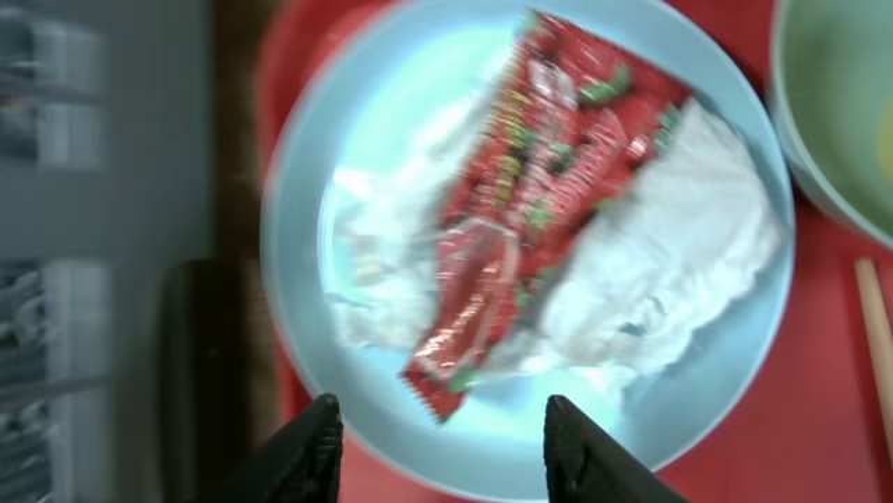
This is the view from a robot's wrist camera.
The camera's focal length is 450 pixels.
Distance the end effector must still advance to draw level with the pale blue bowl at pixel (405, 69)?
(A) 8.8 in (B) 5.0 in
(B) 5.0 in
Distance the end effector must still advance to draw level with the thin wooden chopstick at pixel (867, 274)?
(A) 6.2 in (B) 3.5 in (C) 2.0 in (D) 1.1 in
(C) 2.0 in
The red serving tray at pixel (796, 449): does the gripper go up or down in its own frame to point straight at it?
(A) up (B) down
(B) down
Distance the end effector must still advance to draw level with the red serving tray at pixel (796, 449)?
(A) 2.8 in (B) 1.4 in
(B) 1.4 in
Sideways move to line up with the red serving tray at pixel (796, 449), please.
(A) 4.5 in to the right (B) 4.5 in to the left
(A) 4.5 in to the right
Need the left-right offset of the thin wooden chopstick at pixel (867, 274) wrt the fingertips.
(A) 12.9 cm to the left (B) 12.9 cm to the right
(B) 12.9 cm to the right
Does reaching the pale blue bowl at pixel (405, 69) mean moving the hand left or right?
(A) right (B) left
(B) left
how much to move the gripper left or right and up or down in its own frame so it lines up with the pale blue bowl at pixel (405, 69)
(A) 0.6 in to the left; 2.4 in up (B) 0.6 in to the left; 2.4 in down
(A) 0.6 in to the left; 2.4 in up
